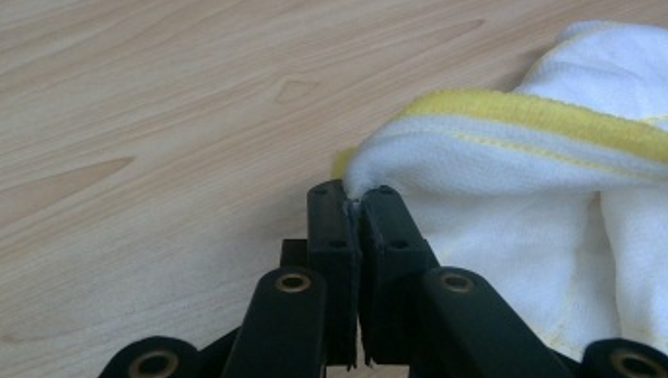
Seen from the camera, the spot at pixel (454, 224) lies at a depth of 5 inches.
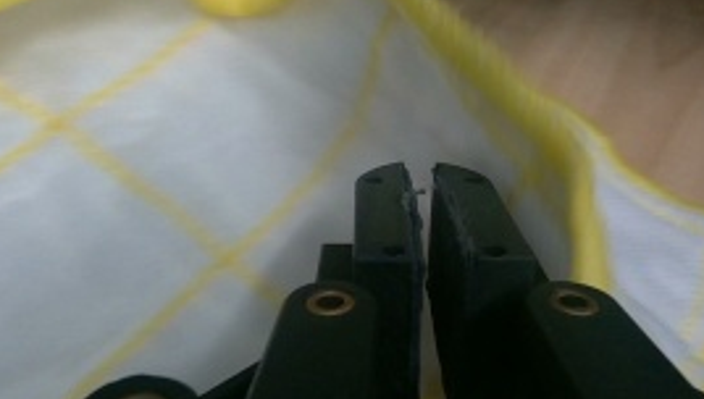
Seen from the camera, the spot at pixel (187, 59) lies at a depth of 5 inches.
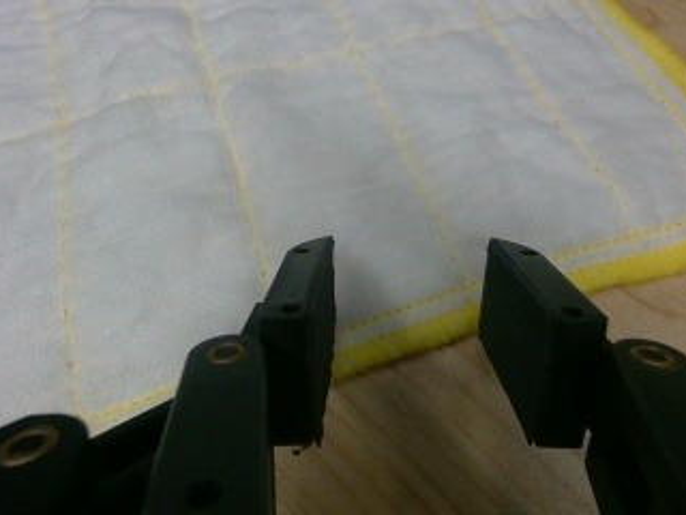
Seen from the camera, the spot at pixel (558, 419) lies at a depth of 3 inches.
